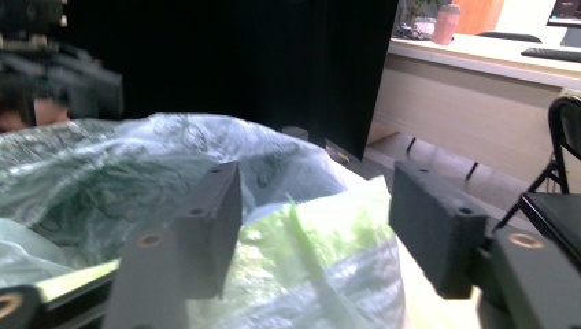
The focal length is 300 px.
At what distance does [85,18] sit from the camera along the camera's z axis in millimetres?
1055

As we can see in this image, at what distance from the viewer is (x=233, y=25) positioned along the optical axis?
1.41 m

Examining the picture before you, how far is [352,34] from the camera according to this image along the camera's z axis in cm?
141.0

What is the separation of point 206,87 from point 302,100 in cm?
61.1

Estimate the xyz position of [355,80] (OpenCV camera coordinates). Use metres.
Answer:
(0.334, -0.424, 1.492)

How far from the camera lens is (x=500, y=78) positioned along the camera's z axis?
1261mm

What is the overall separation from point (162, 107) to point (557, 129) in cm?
150.3

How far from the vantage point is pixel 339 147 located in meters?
1.76

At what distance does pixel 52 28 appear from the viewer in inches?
9.84

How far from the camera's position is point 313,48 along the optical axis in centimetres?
163.1

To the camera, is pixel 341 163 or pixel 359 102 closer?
pixel 359 102

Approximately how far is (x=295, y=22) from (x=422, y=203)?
1.68m

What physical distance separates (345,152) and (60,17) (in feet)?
5.14

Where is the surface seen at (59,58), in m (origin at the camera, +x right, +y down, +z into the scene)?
(-0.186, -0.086, 0.239)

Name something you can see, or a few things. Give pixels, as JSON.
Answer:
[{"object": "bag", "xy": [308, 247]}]

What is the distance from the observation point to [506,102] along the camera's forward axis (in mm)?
1273

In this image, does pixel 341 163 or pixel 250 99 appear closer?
pixel 250 99
